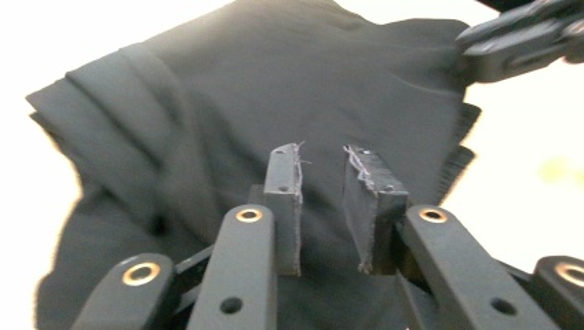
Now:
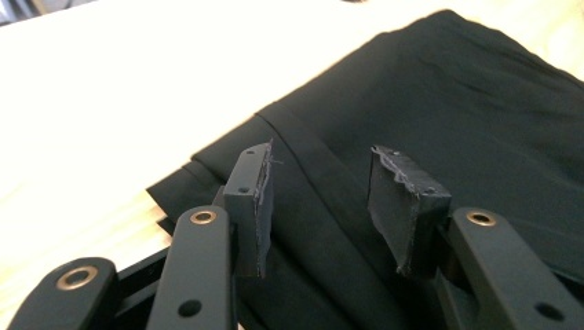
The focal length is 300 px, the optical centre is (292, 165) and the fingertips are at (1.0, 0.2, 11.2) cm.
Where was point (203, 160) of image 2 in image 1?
[79, 82]
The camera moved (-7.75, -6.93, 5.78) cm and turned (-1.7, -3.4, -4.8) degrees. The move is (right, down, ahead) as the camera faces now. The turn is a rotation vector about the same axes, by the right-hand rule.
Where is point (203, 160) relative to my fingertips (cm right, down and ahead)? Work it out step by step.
In image 1: (79, 82)
Lens distortion: small
Corrected for the turn = (79, 82) rotated by (1.7, 3.4, 4.8) degrees = (111, 59)
Disparity in y = 59 - 160 = -101 px
Pixels from centre = 59 - 165 = -106 px
Depth = (focal length · move down - pixels from centre · move ahead) / disparity = (300 · (-6.93) - (-106) · 5.78) / (-101) = (-2079 - (-612.68)) / (-101) = -1466.32 / (-101) = 14.5 cm
Right of the camera = (x - centre x) · depth / focal length = (203 - 292) · 14.5 / 300 = -4.3 cm
Down from the camera = (y - centre y) · depth / focal length = (160 - 165) · 14.5 / 300 = -0.2 cm
From the fingertips = (right, down, depth) - fingertips = (-4.3, -0.2, 14.5) - (1.0, 0.2, 11.2) = (-5.3, -0.4, 3.3) cm
Is that point where the fingertips would close? no
